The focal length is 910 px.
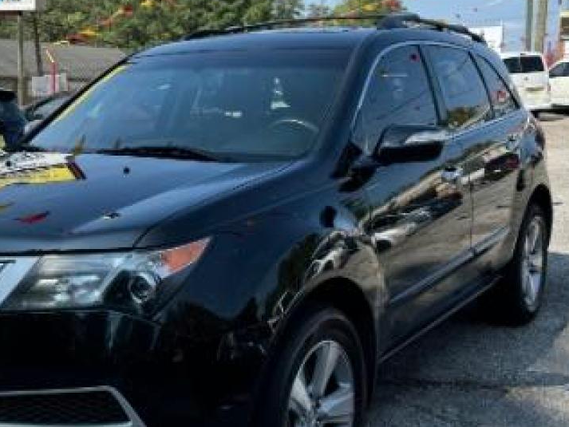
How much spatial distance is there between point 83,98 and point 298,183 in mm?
1740

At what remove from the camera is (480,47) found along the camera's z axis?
18.0ft

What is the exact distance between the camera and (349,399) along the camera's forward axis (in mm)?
3209

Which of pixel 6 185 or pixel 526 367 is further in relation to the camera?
pixel 526 367

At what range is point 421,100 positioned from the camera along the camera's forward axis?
14.1ft

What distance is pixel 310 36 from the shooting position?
4.15m

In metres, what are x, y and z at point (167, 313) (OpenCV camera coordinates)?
(-0.32, 0.27, 2.47)

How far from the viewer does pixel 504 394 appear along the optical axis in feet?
14.5

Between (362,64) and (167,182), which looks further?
(362,64)

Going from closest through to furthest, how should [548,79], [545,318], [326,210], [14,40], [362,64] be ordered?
[326,210], [362,64], [545,318], [548,79], [14,40]

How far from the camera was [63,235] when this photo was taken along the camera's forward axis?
8.29 ft

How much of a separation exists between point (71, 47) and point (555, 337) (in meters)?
70.1

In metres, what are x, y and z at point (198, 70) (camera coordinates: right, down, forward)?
(-0.40, -0.66, 4.13)

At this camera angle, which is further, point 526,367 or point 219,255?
point 526,367

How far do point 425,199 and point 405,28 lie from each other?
0.99m

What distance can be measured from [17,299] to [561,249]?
628 cm

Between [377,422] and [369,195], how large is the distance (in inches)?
42.8

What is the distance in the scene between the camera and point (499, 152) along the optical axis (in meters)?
5.00

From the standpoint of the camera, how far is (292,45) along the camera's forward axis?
4.08 meters

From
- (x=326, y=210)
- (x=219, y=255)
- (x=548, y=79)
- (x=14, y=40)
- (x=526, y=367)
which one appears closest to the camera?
(x=219, y=255)

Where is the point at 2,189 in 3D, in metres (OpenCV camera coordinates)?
(-0.96, -0.08, 3.02)

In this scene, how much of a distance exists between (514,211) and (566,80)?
2246 cm

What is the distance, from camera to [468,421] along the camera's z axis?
13.3 feet
